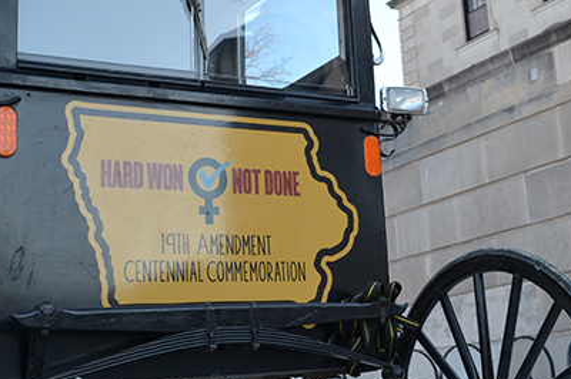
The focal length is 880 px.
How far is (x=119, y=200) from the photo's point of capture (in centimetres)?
365

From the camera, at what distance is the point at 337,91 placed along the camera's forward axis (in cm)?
432

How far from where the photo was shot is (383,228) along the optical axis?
4.23m

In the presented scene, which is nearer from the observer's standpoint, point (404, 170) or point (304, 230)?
point (304, 230)

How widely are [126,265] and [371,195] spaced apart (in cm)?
124

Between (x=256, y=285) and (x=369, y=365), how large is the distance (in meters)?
0.65

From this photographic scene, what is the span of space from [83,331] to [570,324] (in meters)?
11.0

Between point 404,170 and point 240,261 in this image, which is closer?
point 240,261

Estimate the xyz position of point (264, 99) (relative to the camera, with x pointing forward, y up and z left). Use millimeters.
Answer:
(4028, 415, 93)

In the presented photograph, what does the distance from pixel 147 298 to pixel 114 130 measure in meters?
0.69

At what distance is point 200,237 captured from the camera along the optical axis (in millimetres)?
3796

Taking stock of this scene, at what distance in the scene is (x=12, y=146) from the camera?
345 centimetres

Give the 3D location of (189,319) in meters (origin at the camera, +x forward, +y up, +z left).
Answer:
(3.56, -0.51, 0.37)

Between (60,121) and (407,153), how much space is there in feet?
44.0

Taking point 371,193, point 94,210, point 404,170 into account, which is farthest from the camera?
point 404,170

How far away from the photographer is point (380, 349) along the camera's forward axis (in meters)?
4.05

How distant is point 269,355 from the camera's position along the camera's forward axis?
3.81 metres

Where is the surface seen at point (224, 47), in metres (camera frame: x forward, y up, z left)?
(4.07, 0.66, 0.28)

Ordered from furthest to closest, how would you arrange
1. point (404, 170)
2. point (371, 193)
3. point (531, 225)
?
point (404, 170) → point (531, 225) → point (371, 193)

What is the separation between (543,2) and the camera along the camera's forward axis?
763 inches

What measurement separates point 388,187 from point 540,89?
13.6 feet

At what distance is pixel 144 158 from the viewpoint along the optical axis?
3.71 metres

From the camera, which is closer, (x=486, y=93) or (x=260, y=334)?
(x=260, y=334)
